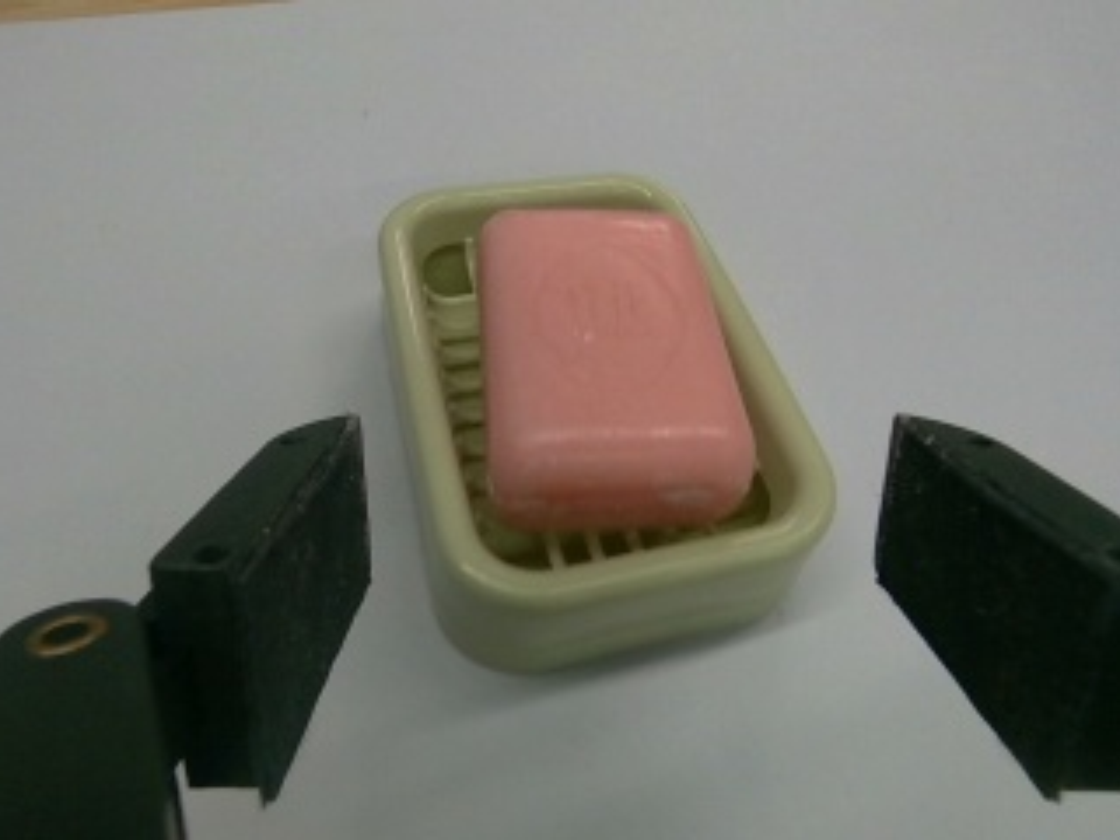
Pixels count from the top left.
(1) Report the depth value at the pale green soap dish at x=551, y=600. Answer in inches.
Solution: 5.6 inches
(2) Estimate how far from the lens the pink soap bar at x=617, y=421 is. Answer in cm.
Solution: 15.1 centimeters
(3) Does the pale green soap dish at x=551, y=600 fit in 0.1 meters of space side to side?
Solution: yes
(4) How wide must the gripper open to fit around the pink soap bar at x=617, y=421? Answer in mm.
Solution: 52 millimeters
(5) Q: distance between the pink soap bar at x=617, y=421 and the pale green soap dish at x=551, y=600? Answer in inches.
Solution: 1.5 inches
